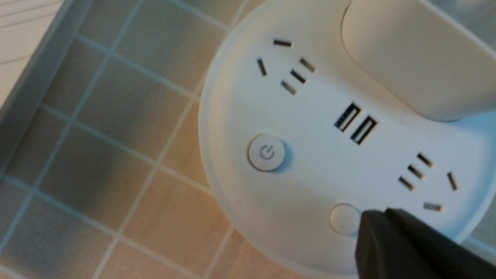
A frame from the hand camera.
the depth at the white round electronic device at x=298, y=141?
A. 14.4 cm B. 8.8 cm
A
